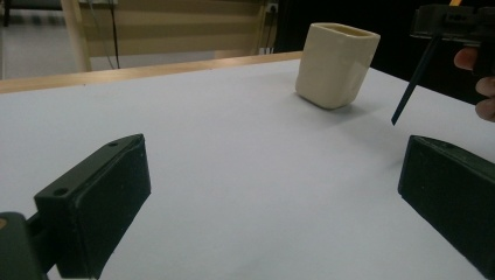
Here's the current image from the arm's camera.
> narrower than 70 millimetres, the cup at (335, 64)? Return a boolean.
False
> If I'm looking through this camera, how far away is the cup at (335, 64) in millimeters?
Around 343 millimetres.
